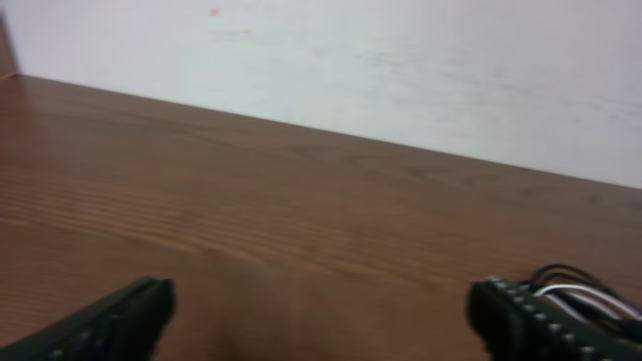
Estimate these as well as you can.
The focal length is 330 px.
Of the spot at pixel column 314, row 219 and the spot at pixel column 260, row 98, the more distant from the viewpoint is the spot at pixel column 260, row 98.
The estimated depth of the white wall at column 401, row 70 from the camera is 56.0 cm.
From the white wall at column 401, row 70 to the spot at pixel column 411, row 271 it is 35.9 cm.
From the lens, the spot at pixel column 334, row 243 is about 36.2 cm away.
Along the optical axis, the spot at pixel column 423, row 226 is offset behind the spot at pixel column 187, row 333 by 17.1 cm.
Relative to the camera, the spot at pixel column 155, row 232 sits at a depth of 32.7 cm.
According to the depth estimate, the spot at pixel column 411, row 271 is 34.7 cm from the camera.
